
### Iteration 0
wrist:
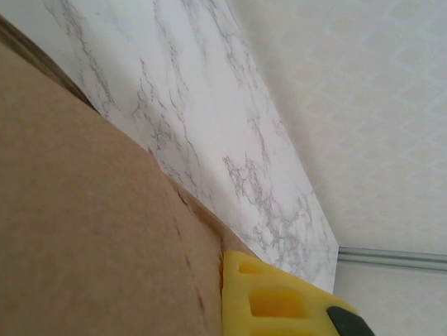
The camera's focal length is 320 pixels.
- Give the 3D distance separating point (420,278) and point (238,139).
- About 25.4 inches.
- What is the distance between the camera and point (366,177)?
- About 24.9 inches.
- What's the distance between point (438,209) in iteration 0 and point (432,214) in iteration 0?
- About 0.9 inches.
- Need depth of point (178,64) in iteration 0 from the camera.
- About 12.8 inches.

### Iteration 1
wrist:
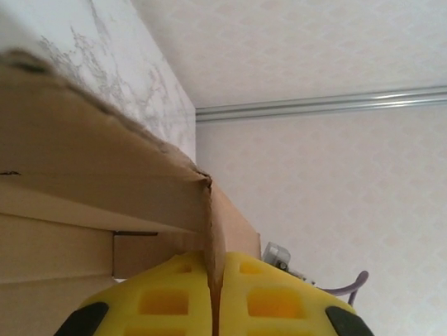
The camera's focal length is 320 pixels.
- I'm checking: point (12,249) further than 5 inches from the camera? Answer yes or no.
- Yes.
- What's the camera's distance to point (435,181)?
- About 30.0 inches.
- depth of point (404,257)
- About 29.0 inches.
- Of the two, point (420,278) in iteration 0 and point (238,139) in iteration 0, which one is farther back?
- Point (420,278) in iteration 0.
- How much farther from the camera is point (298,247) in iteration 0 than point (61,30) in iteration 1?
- 12.1 inches.
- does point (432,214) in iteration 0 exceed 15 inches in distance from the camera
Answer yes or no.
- Yes.
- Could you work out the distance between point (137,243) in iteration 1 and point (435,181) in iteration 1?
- About 29.6 inches.
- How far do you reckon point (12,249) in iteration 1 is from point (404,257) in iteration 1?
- About 30.7 inches.
